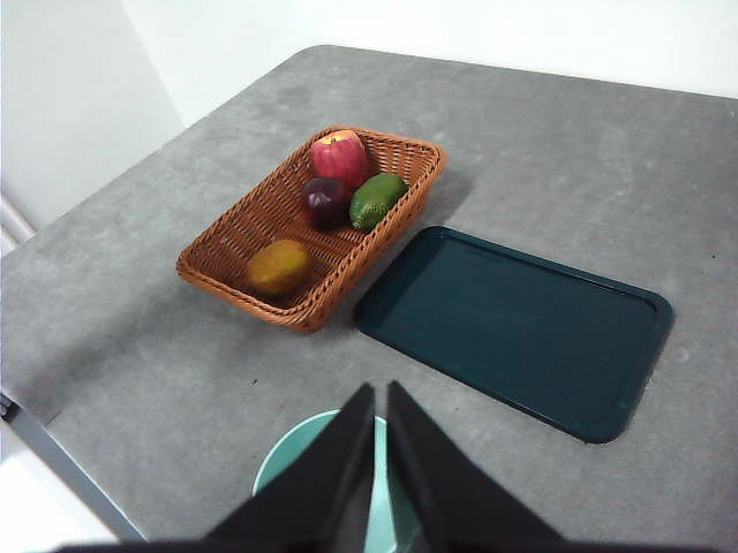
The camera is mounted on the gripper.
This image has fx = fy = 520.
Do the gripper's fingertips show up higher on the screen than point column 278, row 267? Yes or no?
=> No.
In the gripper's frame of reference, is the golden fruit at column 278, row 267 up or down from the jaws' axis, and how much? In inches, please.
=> Down 4.5 in.
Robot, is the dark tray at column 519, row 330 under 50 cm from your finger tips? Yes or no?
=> Yes.
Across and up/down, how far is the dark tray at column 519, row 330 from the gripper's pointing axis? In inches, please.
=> Right 5.2 in; down 6.0 in.
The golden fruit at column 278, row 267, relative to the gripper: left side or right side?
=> Left.
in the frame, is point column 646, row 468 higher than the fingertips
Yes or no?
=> No.
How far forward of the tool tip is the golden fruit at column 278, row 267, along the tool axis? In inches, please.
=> 15.7 in.
